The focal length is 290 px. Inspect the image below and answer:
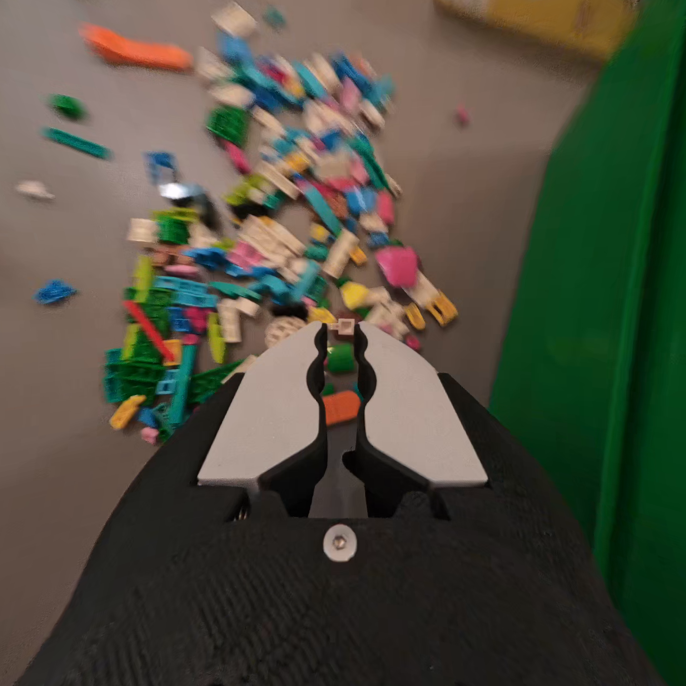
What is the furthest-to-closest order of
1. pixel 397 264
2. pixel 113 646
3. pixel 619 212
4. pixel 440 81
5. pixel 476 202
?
1. pixel 440 81
2. pixel 476 202
3. pixel 397 264
4. pixel 619 212
5. pixel 113 646

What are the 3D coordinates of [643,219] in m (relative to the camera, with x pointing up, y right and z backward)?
(0.040, 0.097, -0.092)

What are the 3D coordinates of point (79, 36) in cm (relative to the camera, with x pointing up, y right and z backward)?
(24.6, -21.1, -23.1)

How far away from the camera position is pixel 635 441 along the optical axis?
7.7 cm

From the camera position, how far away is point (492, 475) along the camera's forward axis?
0.065 meters

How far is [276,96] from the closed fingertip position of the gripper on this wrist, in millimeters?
199

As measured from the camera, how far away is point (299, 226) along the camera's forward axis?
0.666 ft

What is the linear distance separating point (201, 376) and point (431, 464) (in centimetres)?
15.4

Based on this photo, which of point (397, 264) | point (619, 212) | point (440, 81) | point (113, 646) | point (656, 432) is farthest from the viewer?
point (440, 81)

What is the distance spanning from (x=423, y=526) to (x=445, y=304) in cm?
15.7

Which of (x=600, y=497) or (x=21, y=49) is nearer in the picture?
(x=600, y=497)

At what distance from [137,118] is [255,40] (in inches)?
4.51

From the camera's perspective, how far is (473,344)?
0.618 feet

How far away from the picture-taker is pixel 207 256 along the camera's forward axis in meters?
0.184

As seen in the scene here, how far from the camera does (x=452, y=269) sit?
199mm

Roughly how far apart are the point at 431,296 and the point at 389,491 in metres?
0.143

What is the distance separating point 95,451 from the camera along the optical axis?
6.70 inches

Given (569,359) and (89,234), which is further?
(89,234)

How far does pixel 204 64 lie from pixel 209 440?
0.291 metres

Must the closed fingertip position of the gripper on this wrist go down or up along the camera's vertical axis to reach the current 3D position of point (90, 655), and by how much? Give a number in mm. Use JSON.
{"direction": "down", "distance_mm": 50}

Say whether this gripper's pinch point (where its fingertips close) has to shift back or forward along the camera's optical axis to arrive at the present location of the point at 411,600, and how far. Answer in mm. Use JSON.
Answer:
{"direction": "back", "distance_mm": 101}

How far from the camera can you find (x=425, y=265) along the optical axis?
0.199m

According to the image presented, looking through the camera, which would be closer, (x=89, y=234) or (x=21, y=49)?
(x=89, y=234)

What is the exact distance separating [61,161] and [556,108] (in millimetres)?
377

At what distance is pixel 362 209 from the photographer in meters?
0.197

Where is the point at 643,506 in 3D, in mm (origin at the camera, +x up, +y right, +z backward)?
(-39, 73, -69)

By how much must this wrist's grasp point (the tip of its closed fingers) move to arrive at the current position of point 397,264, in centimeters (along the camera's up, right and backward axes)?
(4.2, 3.6, -4.0)
